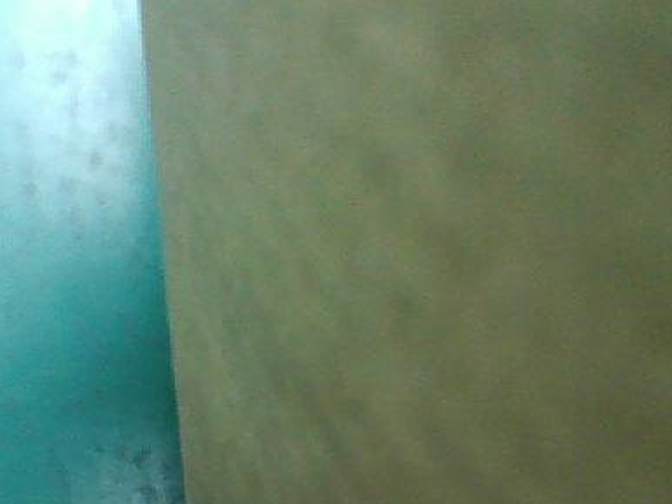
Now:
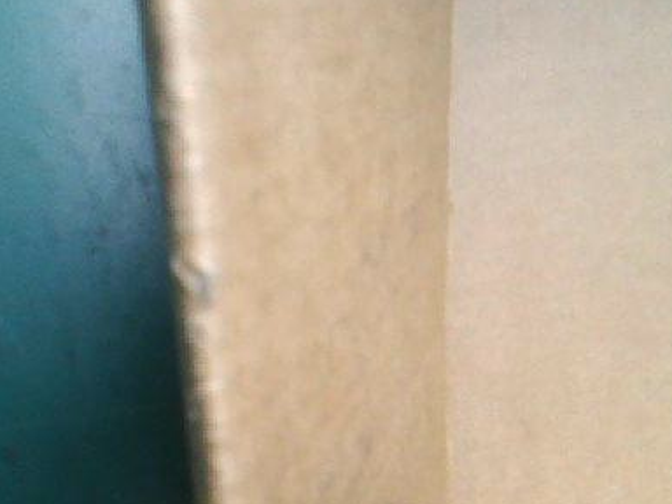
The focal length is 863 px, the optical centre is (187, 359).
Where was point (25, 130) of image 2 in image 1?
out of view
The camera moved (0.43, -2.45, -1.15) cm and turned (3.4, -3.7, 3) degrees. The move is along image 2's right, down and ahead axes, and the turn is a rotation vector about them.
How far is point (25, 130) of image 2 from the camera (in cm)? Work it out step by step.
Match in image 1: out of view, so can't triangulate
Depth ≈ 20.0 cm
